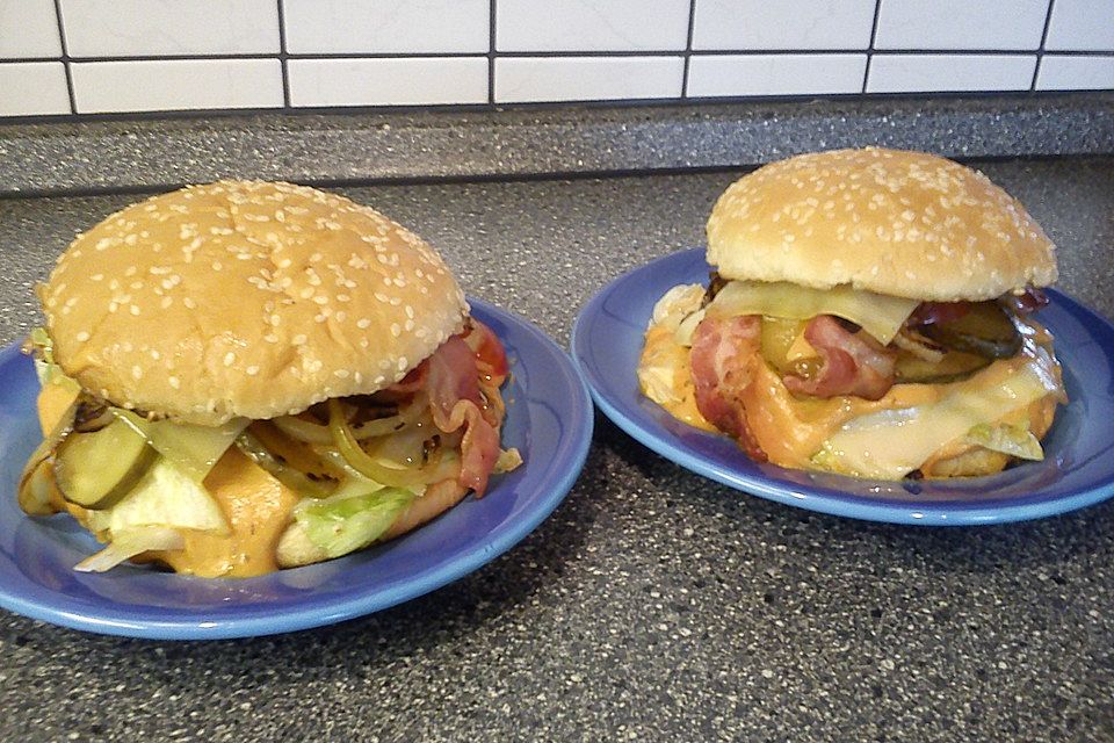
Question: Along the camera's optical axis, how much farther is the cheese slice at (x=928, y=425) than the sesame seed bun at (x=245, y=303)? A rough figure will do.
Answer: It's 0.07 m farther away.

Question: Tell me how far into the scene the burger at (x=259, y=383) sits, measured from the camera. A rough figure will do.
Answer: It's about 0.40 m away.

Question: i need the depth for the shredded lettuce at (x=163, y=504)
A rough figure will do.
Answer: I'd say 0.41 m.

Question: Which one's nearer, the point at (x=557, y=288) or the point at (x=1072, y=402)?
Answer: The point at (x=1072, y=402) is the nearer one.

